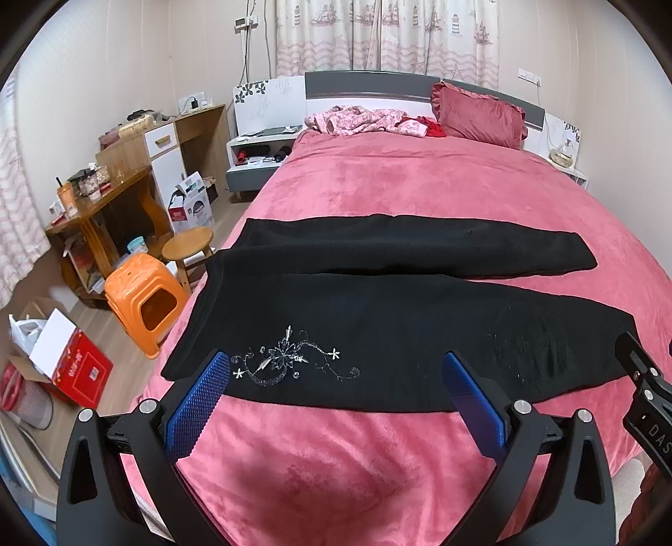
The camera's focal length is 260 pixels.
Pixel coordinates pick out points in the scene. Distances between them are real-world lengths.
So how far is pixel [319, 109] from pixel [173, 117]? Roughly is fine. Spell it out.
one hundred five centimetres
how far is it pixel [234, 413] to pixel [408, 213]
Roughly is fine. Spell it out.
forty-nine centimetres
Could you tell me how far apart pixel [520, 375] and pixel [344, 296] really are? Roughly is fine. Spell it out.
twenty-six centimetres
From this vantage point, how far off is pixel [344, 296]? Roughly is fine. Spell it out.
thirty-five centimetres
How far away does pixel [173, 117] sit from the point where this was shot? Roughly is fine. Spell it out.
one hundred twenty-seven centimetres
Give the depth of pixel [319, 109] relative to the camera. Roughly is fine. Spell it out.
one hundred forty-nine centimetres
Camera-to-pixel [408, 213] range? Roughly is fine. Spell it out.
fifty-three centimetres
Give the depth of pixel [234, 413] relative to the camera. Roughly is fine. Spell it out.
twenty-four centimetres
